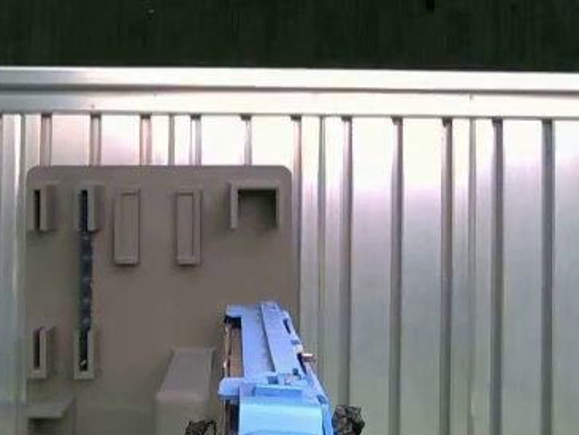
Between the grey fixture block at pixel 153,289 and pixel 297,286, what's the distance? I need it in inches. Estimated: 4.4 in.
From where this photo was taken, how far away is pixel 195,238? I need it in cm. Maybe 47.1 cm.
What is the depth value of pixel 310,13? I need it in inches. 49.5 in.
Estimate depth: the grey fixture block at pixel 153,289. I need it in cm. Its depth is about 47.6 cm.
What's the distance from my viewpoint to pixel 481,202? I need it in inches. Roughly 20.0 in.
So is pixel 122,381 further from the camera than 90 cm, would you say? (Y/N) N.
